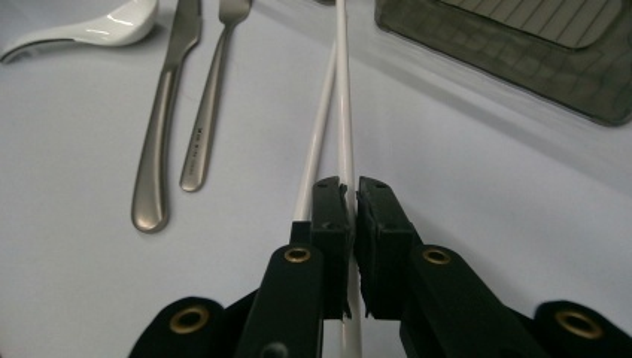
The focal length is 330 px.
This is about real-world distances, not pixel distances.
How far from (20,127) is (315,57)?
7.84 inches

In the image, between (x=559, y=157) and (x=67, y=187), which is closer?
(x=559, y=157)

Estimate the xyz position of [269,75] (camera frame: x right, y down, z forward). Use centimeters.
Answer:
(-2.9, -6.5, 20.4)

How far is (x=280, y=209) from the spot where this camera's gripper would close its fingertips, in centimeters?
5.6

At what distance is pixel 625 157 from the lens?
150 mm

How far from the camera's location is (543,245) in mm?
137

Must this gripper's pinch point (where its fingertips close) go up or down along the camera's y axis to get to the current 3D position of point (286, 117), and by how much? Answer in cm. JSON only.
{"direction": "up", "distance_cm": 4.2}

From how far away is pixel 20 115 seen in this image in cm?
21.7

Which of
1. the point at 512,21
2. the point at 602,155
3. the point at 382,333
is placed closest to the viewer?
the point at 382,333

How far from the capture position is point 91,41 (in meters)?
0.229

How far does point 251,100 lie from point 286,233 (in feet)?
0.289

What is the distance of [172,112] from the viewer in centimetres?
20.0

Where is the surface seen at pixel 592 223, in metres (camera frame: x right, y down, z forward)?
(0.120, 0.019, 0.139)

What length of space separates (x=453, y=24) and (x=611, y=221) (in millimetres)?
119

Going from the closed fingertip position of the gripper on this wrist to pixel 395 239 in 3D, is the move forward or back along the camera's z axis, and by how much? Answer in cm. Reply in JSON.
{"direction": "back", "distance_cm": 4.1}

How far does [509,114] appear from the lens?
16.9cm

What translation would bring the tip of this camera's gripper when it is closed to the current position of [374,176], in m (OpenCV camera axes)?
(0.021, -0.008, 0.050)

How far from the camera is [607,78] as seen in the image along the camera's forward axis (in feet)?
0.564

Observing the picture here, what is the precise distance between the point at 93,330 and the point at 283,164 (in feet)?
0.383

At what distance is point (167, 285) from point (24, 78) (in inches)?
8.13

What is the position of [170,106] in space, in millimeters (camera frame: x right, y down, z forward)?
(-89, -44, 199)

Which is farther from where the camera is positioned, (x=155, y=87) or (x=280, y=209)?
(x=155, y=87)

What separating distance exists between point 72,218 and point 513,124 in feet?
0.785

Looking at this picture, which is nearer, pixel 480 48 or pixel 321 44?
pixel 480 48

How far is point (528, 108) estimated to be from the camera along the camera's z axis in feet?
0.554

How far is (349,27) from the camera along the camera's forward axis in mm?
214

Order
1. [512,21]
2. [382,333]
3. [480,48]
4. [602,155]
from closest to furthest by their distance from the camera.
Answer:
[382,333]
[602,155]
[480,48]
[512,21]
